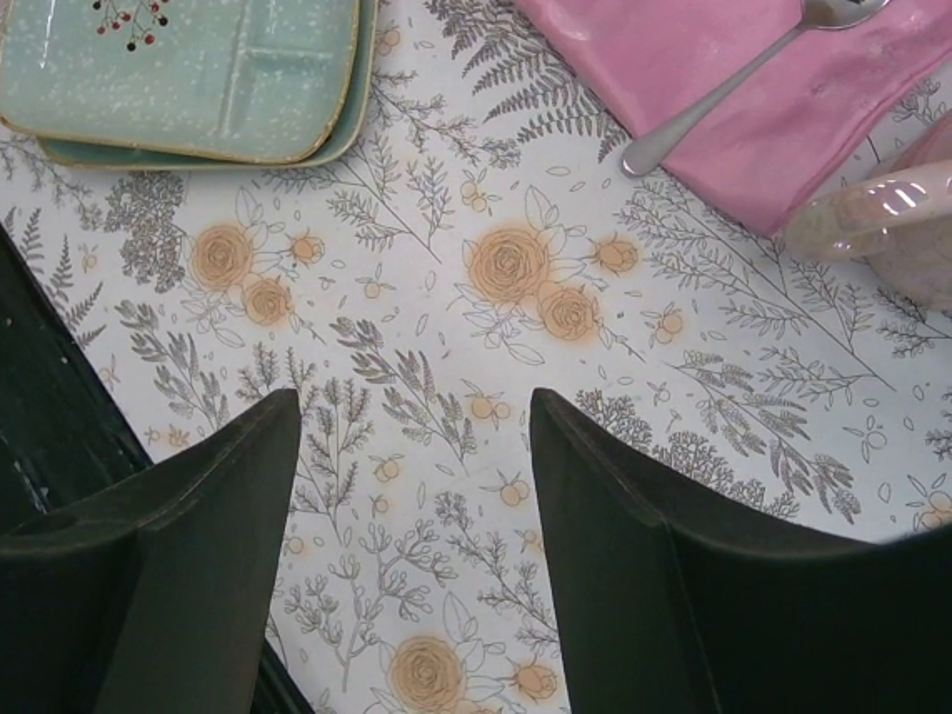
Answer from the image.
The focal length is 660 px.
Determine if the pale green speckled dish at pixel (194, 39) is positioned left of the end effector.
Yes
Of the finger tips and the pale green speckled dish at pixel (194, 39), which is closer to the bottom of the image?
The finger tips
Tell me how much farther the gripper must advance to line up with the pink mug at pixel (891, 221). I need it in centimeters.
9.7
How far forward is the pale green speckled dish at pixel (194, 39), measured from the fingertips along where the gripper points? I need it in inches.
11.5
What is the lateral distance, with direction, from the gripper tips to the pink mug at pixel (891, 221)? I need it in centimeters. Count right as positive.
+17.1
